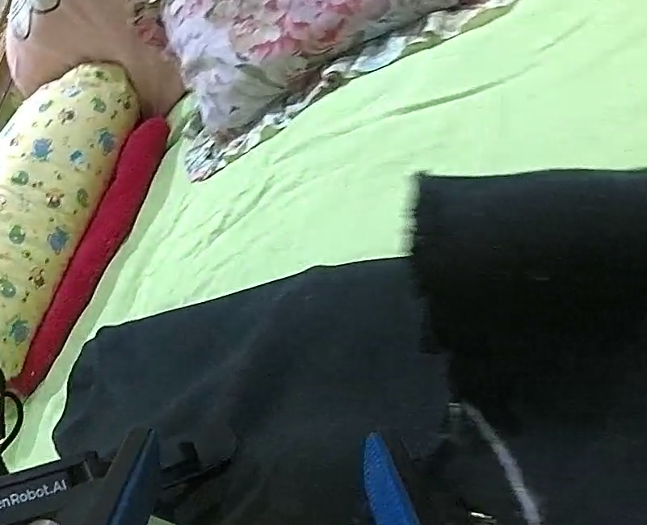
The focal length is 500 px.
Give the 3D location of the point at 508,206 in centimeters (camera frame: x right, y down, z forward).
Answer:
(4.1, -1.3, 10.4)

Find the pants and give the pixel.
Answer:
(629, 360)

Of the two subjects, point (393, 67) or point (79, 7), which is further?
point (79, 7)

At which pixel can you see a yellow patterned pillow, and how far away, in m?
(23, 215), 0.587 m

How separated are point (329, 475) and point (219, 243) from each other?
29.7 centimetres

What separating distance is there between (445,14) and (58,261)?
56.8 centimetres

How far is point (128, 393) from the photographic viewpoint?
1.082 ft

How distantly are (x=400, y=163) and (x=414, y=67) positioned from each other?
10.9 cm

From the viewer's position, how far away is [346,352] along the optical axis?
8.86 inches

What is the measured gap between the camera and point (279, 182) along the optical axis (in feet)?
1.406

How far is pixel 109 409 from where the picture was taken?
0.332 m

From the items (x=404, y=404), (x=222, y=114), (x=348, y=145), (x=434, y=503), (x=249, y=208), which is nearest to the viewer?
(x=434, y=503)

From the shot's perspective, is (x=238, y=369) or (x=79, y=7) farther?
(x=79, y=7)

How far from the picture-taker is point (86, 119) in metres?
0.665

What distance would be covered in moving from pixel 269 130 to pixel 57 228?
342 millimetres

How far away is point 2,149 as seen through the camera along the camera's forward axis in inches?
24.78

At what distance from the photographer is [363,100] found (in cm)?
41.3

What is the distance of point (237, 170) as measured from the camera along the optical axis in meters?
0.520

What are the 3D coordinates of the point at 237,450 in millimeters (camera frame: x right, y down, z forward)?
(-41, 93, 232)
